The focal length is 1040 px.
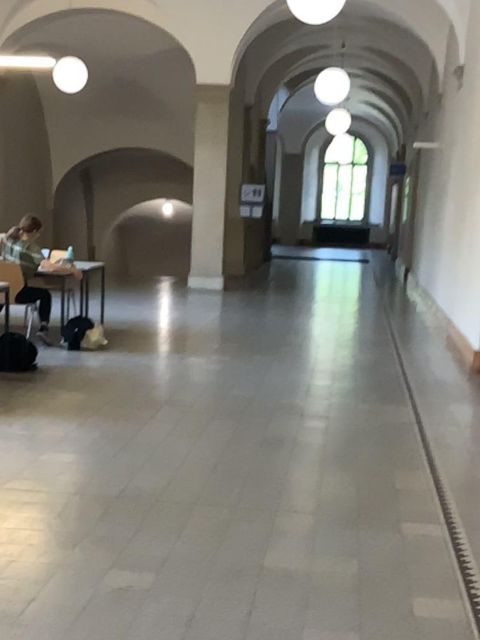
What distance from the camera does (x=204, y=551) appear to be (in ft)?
14.1

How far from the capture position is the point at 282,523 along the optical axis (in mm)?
4724

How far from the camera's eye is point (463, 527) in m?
4.78

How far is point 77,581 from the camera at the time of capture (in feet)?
12.9
